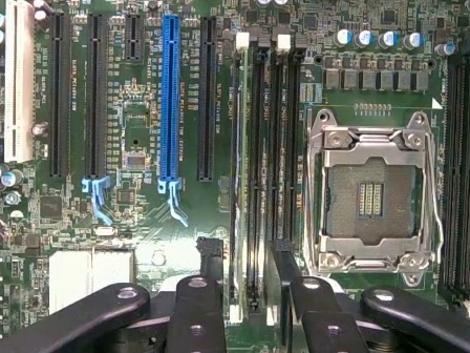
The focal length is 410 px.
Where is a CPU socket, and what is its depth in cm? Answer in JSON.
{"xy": [370, 175], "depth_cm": 23.8}
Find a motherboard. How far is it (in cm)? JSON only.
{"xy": [242, 97], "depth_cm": 23.4}
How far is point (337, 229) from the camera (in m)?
0.238
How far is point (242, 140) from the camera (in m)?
0.236
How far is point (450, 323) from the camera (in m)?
0.089
